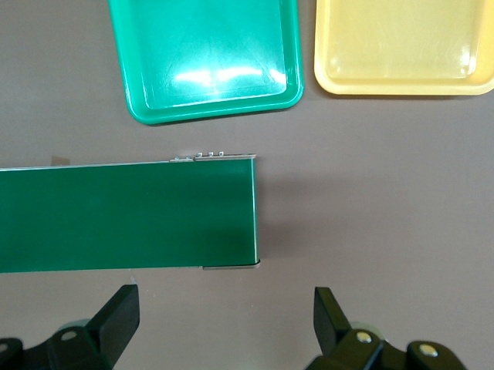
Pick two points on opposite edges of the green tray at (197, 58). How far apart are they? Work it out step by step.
True span ≈ 25.1 cm
Opposite edges: (119, 63), (299, 48)
Span in the image = √((299 - 119)² + (63 - 48)²) = 181 px
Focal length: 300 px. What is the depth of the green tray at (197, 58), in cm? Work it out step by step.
Distance from the camera = focal length × true span / span in the image = 300 × 25.1 / 181 = 41.6 cm
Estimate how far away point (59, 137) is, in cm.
45.8
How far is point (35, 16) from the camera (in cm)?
42.4
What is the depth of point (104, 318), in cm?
11.7
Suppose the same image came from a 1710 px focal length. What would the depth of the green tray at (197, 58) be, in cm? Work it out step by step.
Distance from the camera = focal length × true span / span in the image = 1710 × 25.1 / 181 = 237.1 cm
